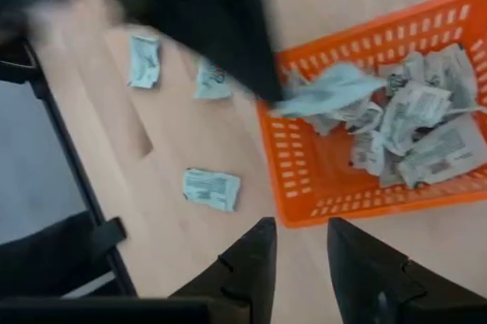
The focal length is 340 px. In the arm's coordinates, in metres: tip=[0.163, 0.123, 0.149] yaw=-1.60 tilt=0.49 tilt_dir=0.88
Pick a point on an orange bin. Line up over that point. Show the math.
Orange bin: pixel (324, 190)
Where the gripper would land: (362, 185)
Gap right in the picture: about -0.028 m
Gap up in the picture: about -0.006 m
Picture right, in the arm's axes = (cos(yaw), sin(yaw)) = (cos(-1.60), sin(-1.60)) = (-0.029, -1.000)
Picture up, in the arm's axes = (-sin(yaw), cos(yaw)) = (1.000, -0.029)
Move = gap right * picture right + gap up * picture up = -0.028 * (-0.029, -1.000) + (-0.006) * (1.000, -0.029) = (-0.005, 0.028) m
Goal = tip + move = (0.163, 0.123) + (-0.005, 0.028) = (0.158, 0.151) m
Length of the move = sqrt((-0.005)^2 + 0.028^2) = 0.028 m
Lined up already (within 0.02 m)? 0.028 >= 0.02, so no
